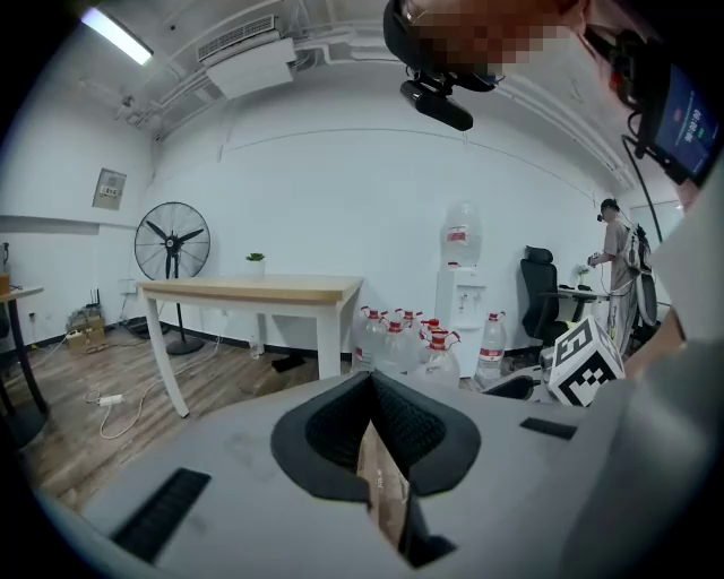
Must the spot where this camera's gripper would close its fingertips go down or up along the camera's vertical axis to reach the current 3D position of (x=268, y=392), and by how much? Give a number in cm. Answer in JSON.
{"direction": "down", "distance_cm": 64.4}

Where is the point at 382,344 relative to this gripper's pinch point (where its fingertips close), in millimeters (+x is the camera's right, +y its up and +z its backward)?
(77, -269, -844)

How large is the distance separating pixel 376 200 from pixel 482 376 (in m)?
1.71

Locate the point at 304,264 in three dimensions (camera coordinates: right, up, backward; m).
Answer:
(-0.539, 0.207, -1.407)

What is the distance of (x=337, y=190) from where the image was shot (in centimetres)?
133.9

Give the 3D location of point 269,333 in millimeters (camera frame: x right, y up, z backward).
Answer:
(-927, -424, -1466)

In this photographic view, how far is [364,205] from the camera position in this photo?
1.35 metres

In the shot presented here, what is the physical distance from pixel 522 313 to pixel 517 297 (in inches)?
7.61

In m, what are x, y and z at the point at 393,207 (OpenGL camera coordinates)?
(0.208, 0.674, -1.347)

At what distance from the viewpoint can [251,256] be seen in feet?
3.27

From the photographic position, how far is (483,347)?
1.20 meters

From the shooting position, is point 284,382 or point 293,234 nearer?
point 284,382

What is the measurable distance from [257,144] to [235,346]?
84.51 inches

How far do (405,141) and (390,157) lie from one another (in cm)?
24.1

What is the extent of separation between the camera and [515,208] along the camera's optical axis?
131.5 centimetres

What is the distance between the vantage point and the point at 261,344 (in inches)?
56.68

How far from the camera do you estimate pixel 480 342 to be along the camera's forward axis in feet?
3.76

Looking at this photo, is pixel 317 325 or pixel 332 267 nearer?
pixel 317 325

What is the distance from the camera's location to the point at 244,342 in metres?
1.48

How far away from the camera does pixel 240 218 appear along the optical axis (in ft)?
4.50

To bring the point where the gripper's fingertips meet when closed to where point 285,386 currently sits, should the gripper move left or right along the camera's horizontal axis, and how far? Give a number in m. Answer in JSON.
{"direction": "left", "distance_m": 0.587}

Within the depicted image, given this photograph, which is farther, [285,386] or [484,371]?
[484,371]

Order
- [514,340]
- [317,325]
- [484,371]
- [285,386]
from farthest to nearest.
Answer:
[514,340]
[484,371]
[285,386]
[317,325]

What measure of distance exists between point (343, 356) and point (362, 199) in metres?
1.38

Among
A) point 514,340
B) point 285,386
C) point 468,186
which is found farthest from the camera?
point 514,340

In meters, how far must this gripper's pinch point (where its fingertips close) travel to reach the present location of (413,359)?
0.77

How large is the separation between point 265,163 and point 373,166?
1.07 meters
